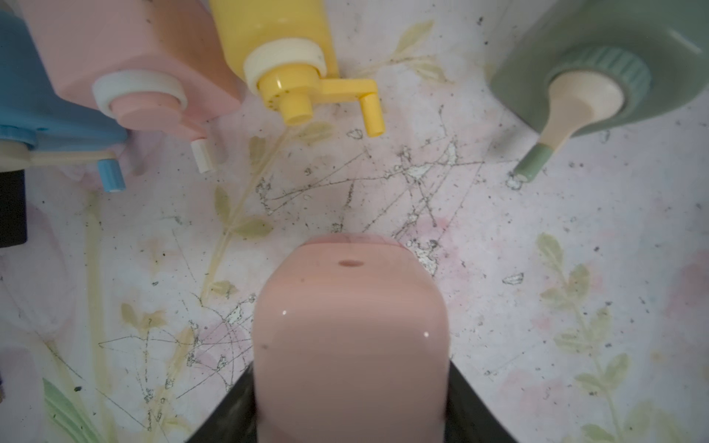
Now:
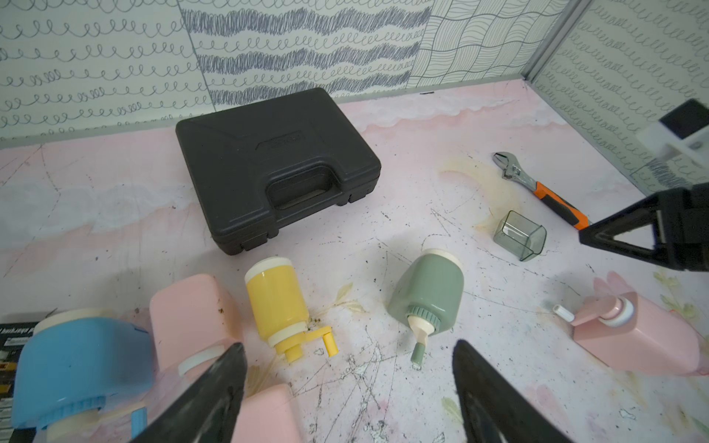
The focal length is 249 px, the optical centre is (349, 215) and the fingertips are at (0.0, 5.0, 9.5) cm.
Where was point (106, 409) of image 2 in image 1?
[44, 149]
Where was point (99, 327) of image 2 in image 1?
out of view
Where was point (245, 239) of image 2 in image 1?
out of view
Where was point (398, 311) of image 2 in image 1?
[525, 73]
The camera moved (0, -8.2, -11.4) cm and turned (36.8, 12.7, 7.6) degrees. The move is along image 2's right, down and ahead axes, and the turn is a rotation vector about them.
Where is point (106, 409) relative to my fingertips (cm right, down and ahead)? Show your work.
Same point in image 1: (44, 149)
Lens distortion: small
With the camera's turn undone = (44, 149) rotated by (-36.8, -12.7, -7.6) degrees = (-203, 397)
Parallax in x = -203 − 106 = -309 px
Pixels from centre = -203 − 349 = -552 px
Depth = (focal length × move right − pixels from centre × move ahead) / parallax = (249 × 0 − (-552) × (-11.4)) / (-309) = (0 − 6292.8) / (-309) = -6292.8 / (-309) = 20.4 cm
Right of the camera ≈ -20.0 cm
Down from the camera ≈ 15.0 cm
Offset = (right, down, depth) − fingertips = (-20.0, 15.0, 20.4) − (0.0, 5.0, 9.5) = (-20.0, 10.0, 10.9) cm
Between the fingers? no
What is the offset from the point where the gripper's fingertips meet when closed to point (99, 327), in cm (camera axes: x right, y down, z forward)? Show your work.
Same point in image 1: out of view, so can't triangulate
Estimated depth ≈ 20.3 cm
Right of the camera ≈ -20.5 cm
Down from the camera ≈ 8.7 cm
Offset = (right, down, depth) − fingertips = (-20.5, 8.7, 20.3) − (0.0, 5.0, 9.5) = (-20.5, 3.7, 10.8) cm
Between the fingers? no
